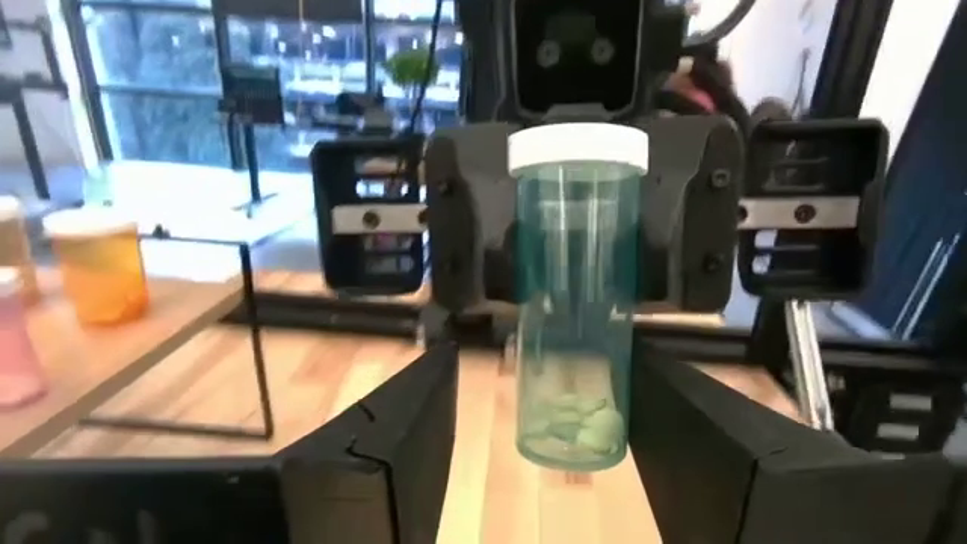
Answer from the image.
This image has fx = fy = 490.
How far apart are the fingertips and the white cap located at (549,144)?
48 millimeters from the fingertips.
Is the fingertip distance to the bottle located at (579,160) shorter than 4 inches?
Yep.
